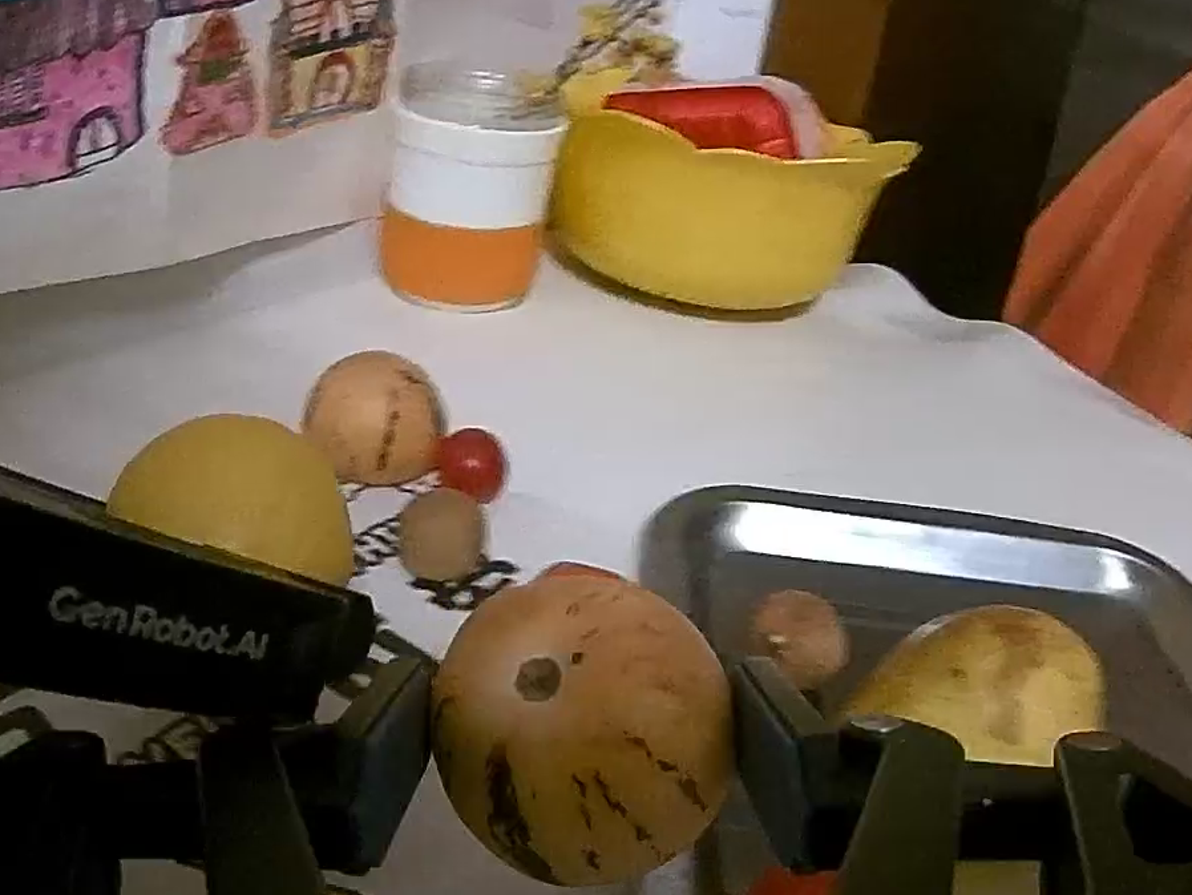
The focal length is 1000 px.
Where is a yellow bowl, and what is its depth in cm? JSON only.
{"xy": [736, 230], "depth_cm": 47.1}
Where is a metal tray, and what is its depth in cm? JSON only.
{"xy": [891, 567], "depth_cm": 32.7}
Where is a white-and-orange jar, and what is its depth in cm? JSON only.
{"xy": [471, 182], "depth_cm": 43.6}
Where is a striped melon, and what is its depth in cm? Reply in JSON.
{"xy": [581, 704], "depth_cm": 12.8}
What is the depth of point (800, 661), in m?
0.252
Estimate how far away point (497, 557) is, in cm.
30.3
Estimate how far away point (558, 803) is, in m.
0.123
